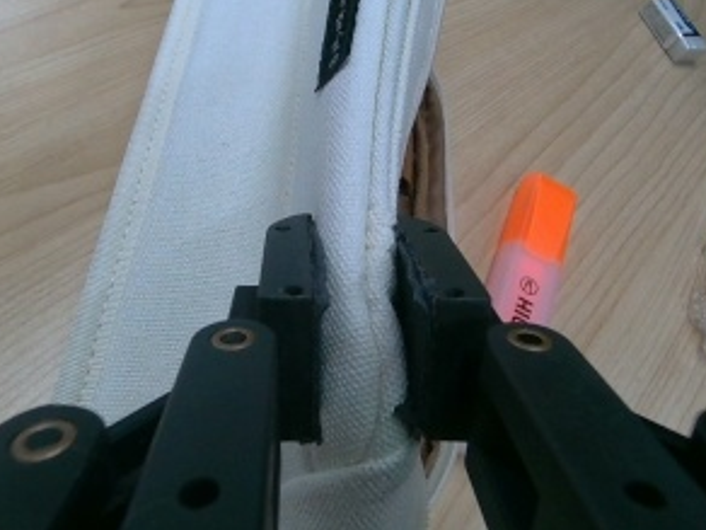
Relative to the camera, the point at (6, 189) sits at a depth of 166 mm.
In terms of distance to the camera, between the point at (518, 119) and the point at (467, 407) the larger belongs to the point at (518, 119).
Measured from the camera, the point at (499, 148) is 241 mm away.
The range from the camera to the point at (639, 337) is 217 mm.
